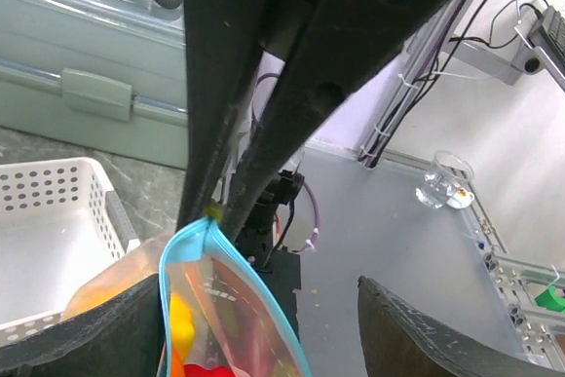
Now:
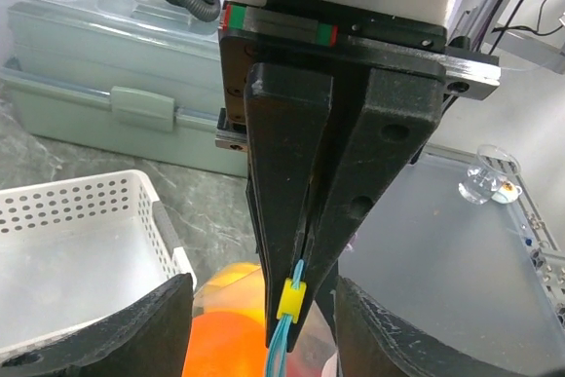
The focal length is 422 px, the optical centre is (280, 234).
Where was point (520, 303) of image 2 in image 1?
[476, 303]
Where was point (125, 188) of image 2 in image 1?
[75, 177]
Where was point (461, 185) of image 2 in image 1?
[418, 190]
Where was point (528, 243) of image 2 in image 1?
[481, 246]
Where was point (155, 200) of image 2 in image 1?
[109, 190]
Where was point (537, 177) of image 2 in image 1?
[487, 185]
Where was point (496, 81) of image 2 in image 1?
moved
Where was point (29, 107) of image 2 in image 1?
out of view
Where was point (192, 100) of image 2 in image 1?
[151, 89]
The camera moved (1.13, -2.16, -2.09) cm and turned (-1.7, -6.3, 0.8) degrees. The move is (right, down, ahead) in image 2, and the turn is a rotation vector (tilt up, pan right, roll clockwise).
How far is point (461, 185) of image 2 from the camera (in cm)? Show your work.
Same point in image 1: (418, 190)
Lens distortion: small
Corrected for the turn = (418, 190) rotated by (1.7, 6.3, -0.8) degrees = (471, 173)
Parallax in y = 173 − 185 = -12 px
Pixels from centre = 173 − 234 = -61 px
Depth = (focal length × move down − pixels from centre × move ahead) ÷ parallax = (422 × (-2.16) − (-61) × (-2.09)) ÷ (-12) = (-911.52 − 127.49) ÷ (-12) = -1039.01 ÷ (-12) = 86.6 cm
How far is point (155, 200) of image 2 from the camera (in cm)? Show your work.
Same point in image 1: (109, 190)
Lens distortion: small
Corrected for the turn = (109, 190) rotated by (1.7, 6.3, -0.8) degrees = (160, 181)
Parallax in y = 181 − 200 = -19 px
Pixels from centre = 181 − 234 = -53 px
Depth = (focal length × move down − pixels from centre × move ahead) ÷ parallax = (422 × (-2.16) − (-53) × (-2.09)) ÷ (-19) = (-911.52 − 110.77) ÷ (-19) = -1022.29 ÷ (-19) = 53.8 cm
